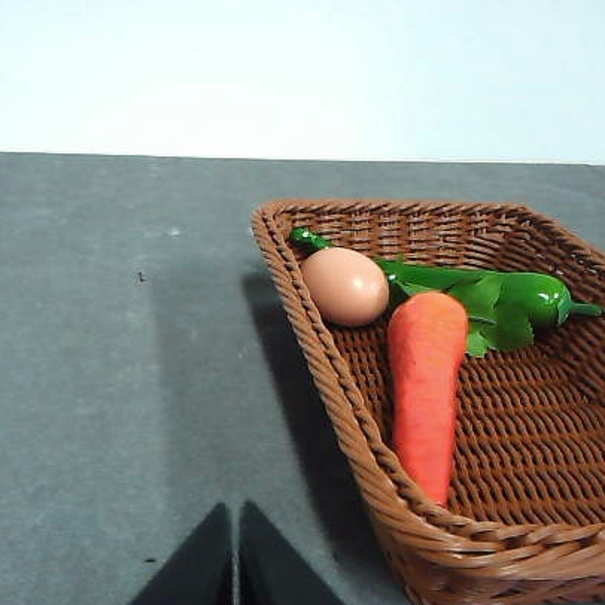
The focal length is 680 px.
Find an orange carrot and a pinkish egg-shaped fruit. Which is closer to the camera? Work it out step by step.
Orange carrot: at (429, 386), depth ≈ 30.6 cm
Pinkish egg-shaped fruit: at (347, 285), depth ≈ 38.9 cm
Depths: 30.6 < 38.9
Answer: orange carrot
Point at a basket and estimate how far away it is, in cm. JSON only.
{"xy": [583, 492], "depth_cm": 30.0}
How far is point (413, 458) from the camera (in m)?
0.277
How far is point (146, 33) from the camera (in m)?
0.656
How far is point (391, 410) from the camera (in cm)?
34.2
